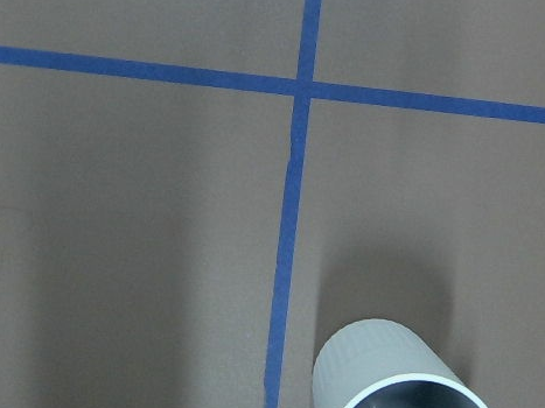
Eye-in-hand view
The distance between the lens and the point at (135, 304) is 328 mm.
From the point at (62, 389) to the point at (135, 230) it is 105 mm.
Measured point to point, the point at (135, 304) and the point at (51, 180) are 89 mm apart.
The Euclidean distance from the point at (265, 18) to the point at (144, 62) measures 76 mm.
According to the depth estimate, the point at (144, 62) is 317 mm from the camera.
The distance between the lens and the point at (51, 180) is 322 mm.
